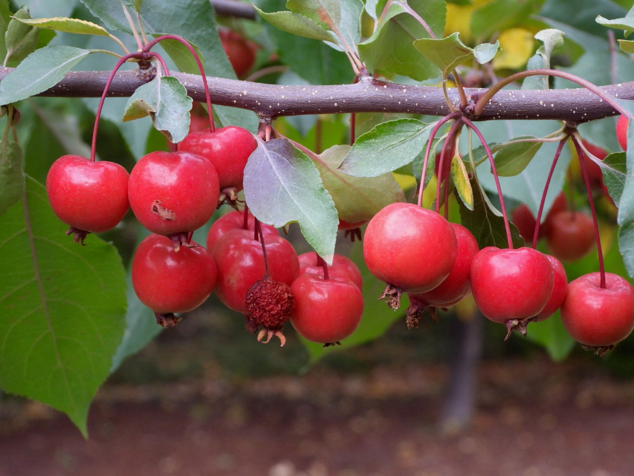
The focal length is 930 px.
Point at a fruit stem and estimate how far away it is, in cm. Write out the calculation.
Position in the image: (591, 207)
Edge pixels: (576, 132), (604, 288)
Size in the image = √((604 − 576)² + (288 − 132)²) = 158 px
True size ≈ 4.6 cm
Depth = focal length × true size / size in the image = 930 × 4.6 / 158 = 27.1 cm
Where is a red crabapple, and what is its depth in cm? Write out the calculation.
Position in the image: (409, 249)
Edge pixels: (390, 204), (425, 291)
Size in the image = √((425 − 390)² + (291 − 204)²) = 94 px
True size ≈ 2.4 cm
Depth = focal length × true size / size in the image = 930 × 2.4 / 94 = 23.7 cm
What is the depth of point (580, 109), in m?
0.270
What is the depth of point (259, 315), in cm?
25.7
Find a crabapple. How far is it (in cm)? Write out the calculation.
Position in the image: (449, 283)
Edge pixels: (411, 327), (475, 239)
Size in the image = √((475 − 411)² + (327 − 239)²) = 109 px
True size ≈ 3.1 cm
Depth = focal length × true size / size in the image = 930 × 3.1 / 109 = 26.4 cm
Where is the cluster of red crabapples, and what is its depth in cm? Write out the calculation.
Position in the image: (226, 248)
Edge pixels: (61, 157), (358, 321)
Size in the image = √((358 − 61)² + (321 − 157)²) = 339 px
True size ≈ 9.5 cm
Depth = focal length × true size / size in the image = 930 × 9.5 / 339 = 26.1 cm
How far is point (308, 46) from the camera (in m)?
0.404
